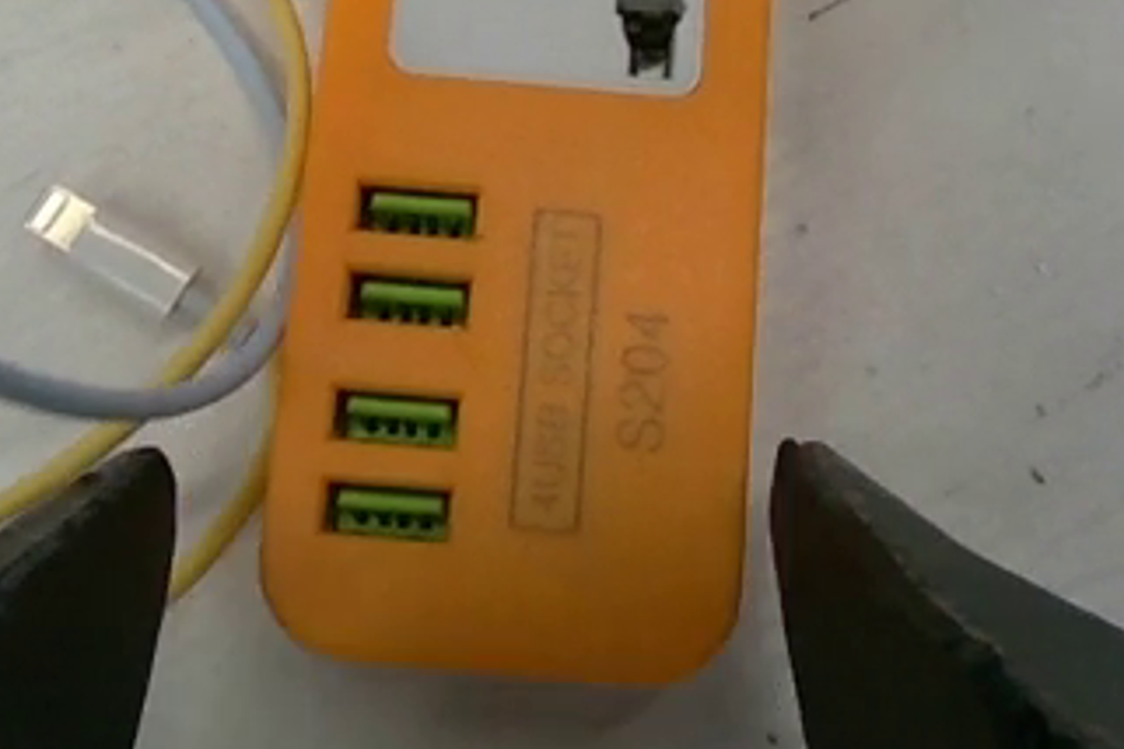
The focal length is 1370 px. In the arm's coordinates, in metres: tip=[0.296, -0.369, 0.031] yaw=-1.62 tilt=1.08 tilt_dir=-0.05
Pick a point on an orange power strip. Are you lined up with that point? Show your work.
Orange power strip: at (516, 376)
Going straight down, the gripper lands at: (476, 471)
Error right in the image ≈ 0.005 m
Error up in the image ≈ 0.008 m
Image right, in the arm's axes = (cos(yaw), sin(yaw)) = (cos(-1.62), sin(-1.62)) = (-0.049, -0.999)
Image up, in the arm's axes = (-sin(yaw), cos(yaw)) = (0.999, -0.049)
Move = error right · image right + error up · image up = 0.005 · (-0.049, -0.999) + 0.008 · (0.999, -0.049) = (0.008, -0.005) m
Goal = tip + move = (0.296, -0.369) + (0.008, -0.005) = (0.304, -0.374) m
Length of the move = √(0.008² + (-0.005)²) = 0.009 m
Lined up (within 0.02 m)? 0.009 < 0.02, so yes
